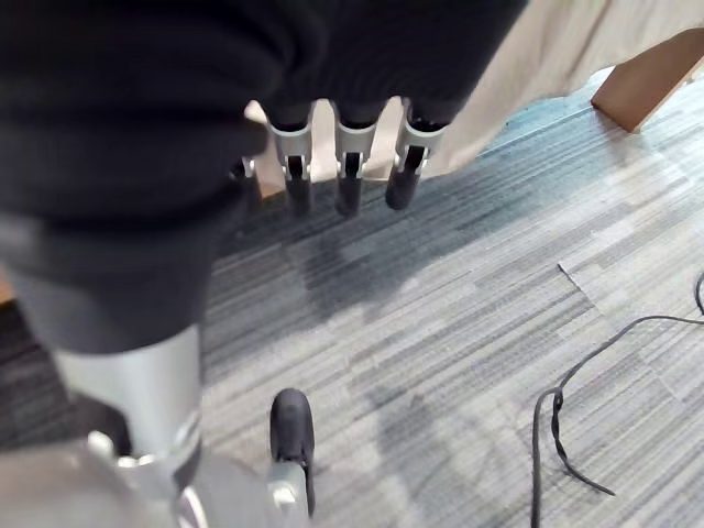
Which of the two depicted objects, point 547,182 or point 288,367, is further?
point 547,182

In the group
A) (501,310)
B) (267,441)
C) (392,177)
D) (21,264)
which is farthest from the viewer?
(501,310)

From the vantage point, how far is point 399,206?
19.2 cm

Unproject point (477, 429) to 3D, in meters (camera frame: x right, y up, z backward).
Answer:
(0.234, -0.256, -0.605)

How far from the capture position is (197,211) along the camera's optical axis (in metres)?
0.066

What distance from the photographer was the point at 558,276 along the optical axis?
0.739 meters

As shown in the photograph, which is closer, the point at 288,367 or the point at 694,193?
the point at 288,367

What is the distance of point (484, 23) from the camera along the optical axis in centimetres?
6.8

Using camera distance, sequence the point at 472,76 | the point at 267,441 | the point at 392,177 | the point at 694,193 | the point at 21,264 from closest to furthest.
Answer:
the point at 21,264 < the point at 472,76 < the point at 392,177 < the point at 267,441 < the point at 694,193

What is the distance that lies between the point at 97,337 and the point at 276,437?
19.62 inches

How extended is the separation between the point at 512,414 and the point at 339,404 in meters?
0.309

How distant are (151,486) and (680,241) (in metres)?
1.078

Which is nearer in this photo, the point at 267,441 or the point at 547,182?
the point at 267,441

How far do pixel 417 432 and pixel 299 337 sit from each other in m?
0.271

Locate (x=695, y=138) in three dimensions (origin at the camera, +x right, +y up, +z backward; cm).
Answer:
(95.9, 39.8, -92.8)

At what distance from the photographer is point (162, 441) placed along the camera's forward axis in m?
0.094

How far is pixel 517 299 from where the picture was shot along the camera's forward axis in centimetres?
71.2

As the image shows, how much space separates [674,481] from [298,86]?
2.765 feet

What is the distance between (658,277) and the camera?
0.742m

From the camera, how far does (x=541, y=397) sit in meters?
0.631

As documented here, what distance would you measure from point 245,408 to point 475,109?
614 millimetres

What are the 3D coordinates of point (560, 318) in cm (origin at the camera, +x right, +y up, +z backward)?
(43.6, -7.0, -69.8)

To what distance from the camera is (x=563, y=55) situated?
515 mm
